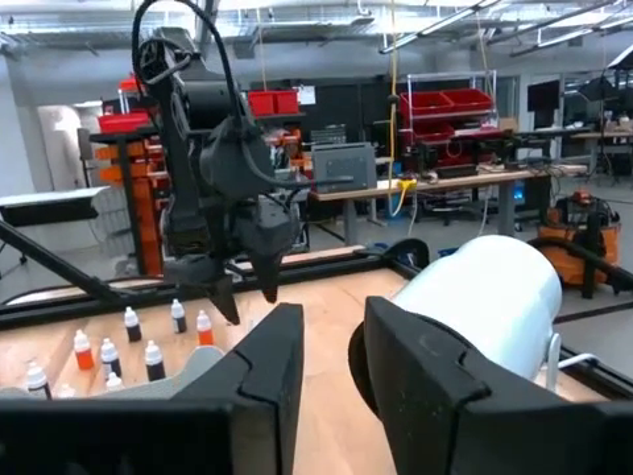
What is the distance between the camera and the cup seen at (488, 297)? 26.3 centimetres
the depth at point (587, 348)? 176.2 centimetres
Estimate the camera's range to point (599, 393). 40.5 centimetres
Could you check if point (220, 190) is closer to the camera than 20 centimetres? No
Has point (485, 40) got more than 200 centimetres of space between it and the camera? Yes
